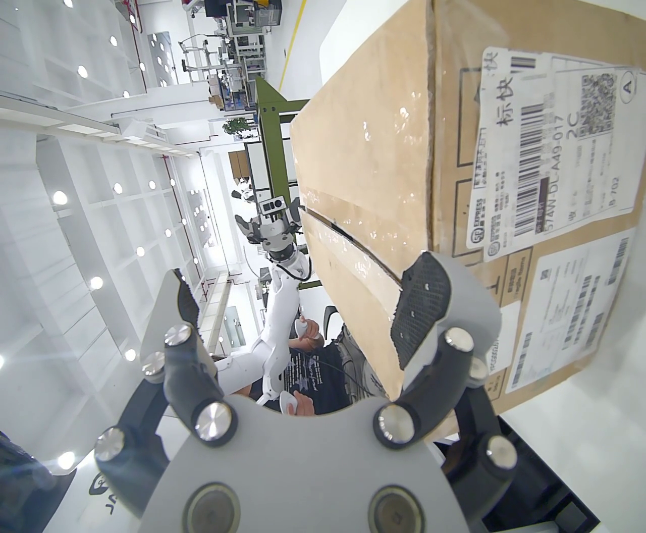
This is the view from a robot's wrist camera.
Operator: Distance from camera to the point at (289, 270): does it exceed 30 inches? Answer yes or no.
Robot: no
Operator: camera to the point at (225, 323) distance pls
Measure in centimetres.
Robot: 653.4 centimetres, roughly.
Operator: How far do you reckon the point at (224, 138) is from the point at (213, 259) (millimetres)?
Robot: Best guess: 3336 millimetres.
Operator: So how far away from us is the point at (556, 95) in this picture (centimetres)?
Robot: Its depth is about 8.3 centimetres.
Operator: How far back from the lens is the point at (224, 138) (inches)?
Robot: Its depth is about 236.0 inches.
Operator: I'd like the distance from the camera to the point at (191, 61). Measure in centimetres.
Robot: 507.0 centimetres, roughly.
